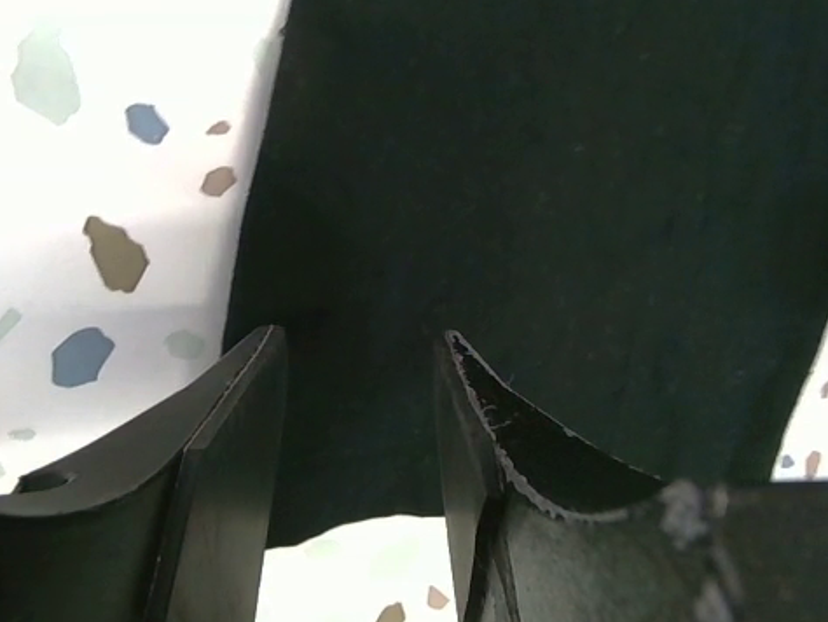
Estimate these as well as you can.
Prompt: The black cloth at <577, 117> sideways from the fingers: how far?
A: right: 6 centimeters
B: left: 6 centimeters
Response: A

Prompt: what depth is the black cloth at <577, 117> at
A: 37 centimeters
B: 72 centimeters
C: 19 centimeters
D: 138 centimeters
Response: C

